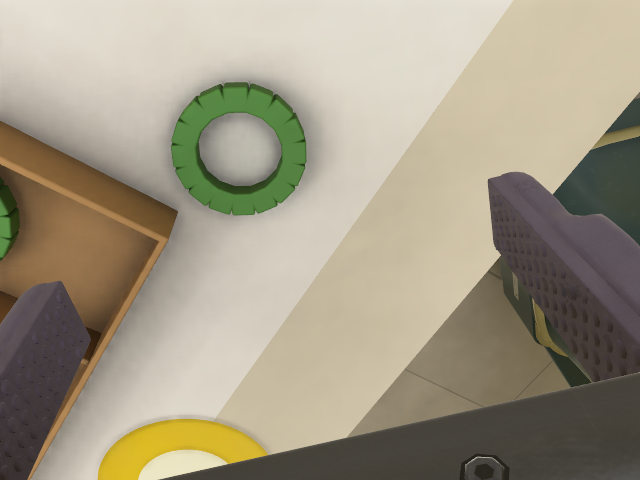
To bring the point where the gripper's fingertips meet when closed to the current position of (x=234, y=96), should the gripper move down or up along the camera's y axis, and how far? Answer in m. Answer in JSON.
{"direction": "up", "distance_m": 0.061}

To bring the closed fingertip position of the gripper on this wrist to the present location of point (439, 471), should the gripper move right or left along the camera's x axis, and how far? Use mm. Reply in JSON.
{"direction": "right", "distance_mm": 22}

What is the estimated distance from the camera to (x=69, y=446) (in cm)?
31.2

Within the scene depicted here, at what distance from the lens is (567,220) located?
117 millimetres

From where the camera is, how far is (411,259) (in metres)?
0.27

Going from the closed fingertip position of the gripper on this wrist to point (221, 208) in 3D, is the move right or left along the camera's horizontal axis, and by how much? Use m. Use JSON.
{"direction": "left", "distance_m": 0.031}

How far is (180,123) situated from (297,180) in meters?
0.05

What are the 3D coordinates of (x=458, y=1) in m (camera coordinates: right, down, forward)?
(0.053, -0.092, 0.223)

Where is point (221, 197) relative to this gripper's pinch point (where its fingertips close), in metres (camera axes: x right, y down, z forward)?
(-0.031, -0.023, 0.090)

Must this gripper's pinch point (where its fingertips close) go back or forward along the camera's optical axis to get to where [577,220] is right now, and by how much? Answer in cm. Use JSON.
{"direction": "back", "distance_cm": 3.5}

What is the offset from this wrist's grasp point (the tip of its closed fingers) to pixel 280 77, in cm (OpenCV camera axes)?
(-0.5, -7.0, 7.9)

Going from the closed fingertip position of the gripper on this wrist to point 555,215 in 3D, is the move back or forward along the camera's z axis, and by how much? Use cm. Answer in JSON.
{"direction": "back", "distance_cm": 3.1}

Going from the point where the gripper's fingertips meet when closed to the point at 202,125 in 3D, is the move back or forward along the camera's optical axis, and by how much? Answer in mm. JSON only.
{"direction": "forward", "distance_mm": 75}

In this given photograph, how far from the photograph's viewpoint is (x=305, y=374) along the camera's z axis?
0.987 ft

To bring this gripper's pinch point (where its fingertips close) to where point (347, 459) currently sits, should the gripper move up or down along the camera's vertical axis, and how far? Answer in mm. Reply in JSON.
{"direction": "down", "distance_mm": 18}

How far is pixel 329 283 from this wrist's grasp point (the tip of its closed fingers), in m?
0.13

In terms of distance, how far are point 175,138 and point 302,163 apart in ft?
0.17

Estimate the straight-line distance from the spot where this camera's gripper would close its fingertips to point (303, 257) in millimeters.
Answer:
117

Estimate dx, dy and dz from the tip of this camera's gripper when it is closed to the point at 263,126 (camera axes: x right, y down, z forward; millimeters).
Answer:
(-13, -53, 88)

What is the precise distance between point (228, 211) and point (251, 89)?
0.171 ft
